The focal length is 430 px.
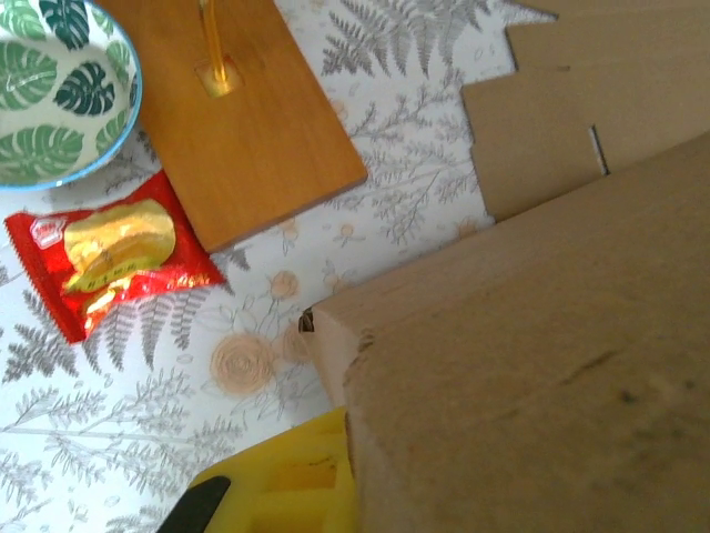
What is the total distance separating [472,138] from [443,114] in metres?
0.029

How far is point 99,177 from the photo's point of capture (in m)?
0.283

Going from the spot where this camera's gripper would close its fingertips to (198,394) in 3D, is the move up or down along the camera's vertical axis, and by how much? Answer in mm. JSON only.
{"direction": "down", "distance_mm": 46}

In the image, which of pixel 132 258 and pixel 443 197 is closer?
pixel 132 258

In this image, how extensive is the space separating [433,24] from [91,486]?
402 mm

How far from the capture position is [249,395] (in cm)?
27.6

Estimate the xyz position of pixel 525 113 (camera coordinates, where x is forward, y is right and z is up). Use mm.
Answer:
(345, 133, 123)

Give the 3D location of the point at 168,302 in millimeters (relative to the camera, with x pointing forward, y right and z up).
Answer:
(277, -123, -23)

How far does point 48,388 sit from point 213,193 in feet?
0.504

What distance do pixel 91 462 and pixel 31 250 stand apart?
0.130m

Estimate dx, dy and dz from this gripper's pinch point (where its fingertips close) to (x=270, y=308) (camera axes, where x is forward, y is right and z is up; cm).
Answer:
(19.4, -6.1, 0.7)

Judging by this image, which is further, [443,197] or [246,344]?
[443,197]

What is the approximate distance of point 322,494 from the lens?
0.062 m

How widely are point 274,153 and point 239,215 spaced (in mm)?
49

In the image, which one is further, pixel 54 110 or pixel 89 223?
pixel 54 110

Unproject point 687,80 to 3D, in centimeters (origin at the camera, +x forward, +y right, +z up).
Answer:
(37.8, 29.0, 16.5)

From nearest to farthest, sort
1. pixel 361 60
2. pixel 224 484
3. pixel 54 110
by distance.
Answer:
1. pixel 224 484
2. pixel 54 110
3. pixel 361 60

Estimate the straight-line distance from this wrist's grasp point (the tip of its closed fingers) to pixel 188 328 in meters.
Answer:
0.214

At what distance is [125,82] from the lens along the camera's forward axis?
26.0 centimetres

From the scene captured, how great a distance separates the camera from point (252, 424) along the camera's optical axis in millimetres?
273

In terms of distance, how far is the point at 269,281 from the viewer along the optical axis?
29.0cm

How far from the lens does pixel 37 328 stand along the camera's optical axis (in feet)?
0.860

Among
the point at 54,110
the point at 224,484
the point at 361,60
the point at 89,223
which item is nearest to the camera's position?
the point at 224,484

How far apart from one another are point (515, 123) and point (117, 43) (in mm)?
281

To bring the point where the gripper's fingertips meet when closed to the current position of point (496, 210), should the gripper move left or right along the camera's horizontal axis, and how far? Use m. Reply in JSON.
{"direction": "right", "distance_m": 0.102}

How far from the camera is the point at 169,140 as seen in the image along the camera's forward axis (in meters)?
0.277

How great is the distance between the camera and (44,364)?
260 mm
